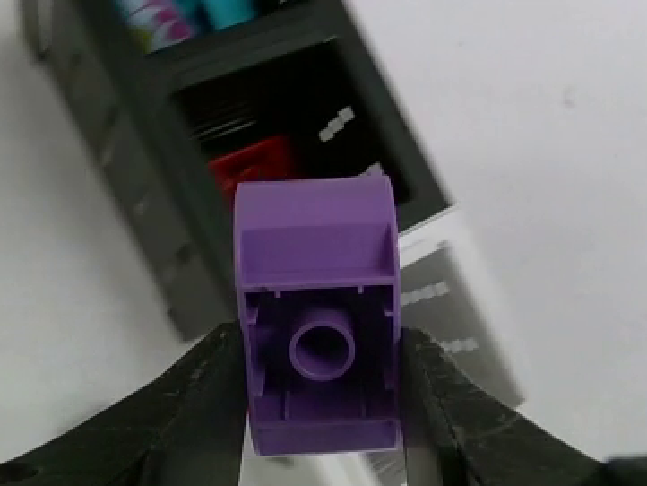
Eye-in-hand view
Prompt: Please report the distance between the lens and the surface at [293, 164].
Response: About 35cm from the camera.

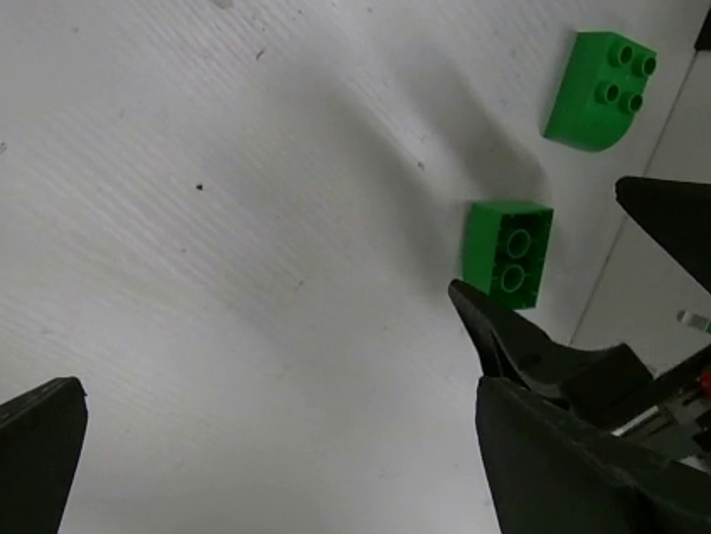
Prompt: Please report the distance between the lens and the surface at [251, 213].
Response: About 25cm from the camera.

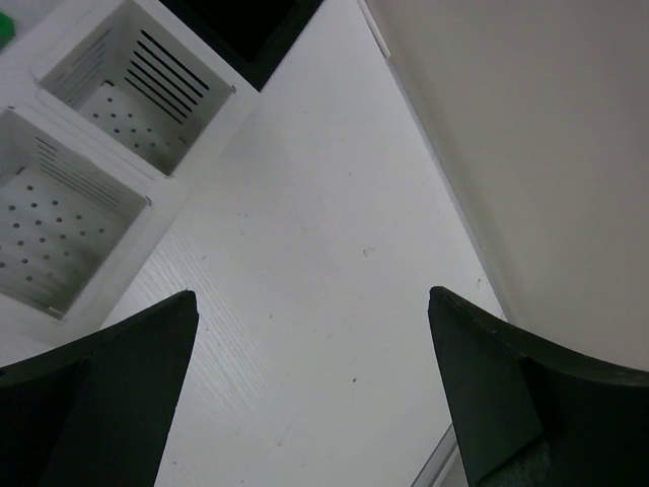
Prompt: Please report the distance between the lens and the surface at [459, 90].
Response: About 53cm from the camera.

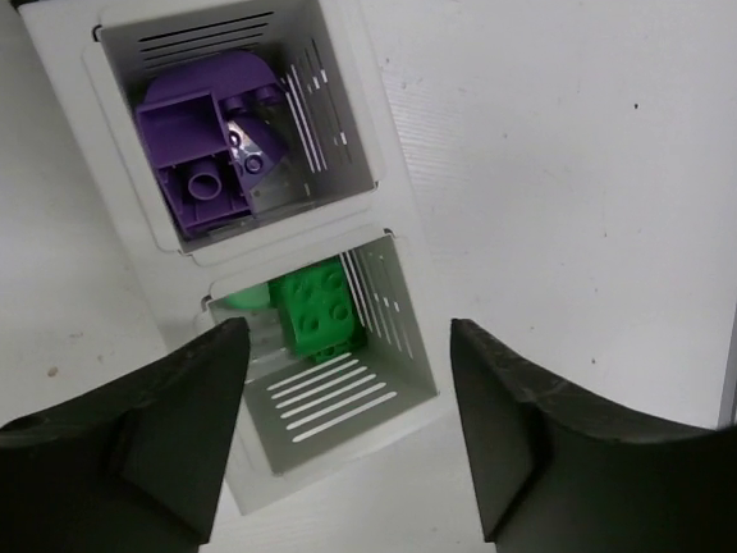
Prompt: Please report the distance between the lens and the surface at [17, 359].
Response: About 27cm from the camera.

